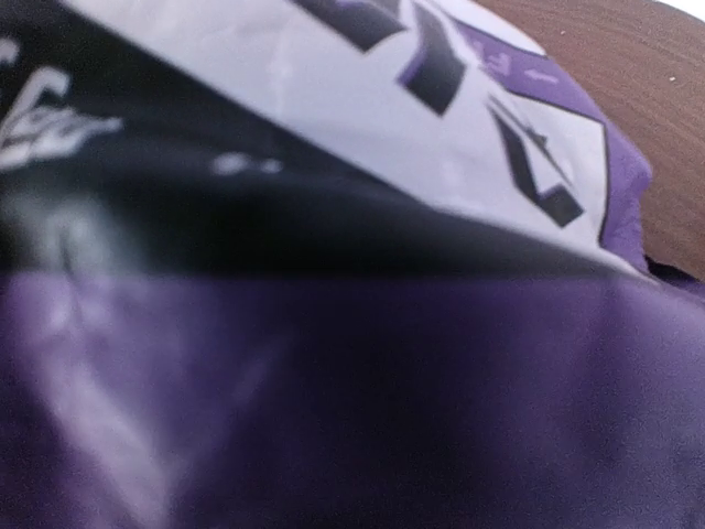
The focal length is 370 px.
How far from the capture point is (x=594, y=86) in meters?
0.239

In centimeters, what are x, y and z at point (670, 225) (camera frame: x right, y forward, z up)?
(20.3, 18.4, 2.4)

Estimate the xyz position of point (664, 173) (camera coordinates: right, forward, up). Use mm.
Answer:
(215, 196, 62)

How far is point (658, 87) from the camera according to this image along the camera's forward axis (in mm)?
217

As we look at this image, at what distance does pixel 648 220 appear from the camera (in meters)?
0.191

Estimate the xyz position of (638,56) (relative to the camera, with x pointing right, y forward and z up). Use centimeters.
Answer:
(25.0, 23.3, 18.3)

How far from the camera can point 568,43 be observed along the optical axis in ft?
0.863

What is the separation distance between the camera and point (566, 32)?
26.9 cm

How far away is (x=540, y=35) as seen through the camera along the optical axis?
27.7 cm

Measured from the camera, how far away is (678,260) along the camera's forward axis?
0.175 metres

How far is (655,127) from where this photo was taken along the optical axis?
0.684 ft

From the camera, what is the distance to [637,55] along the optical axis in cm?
23.4
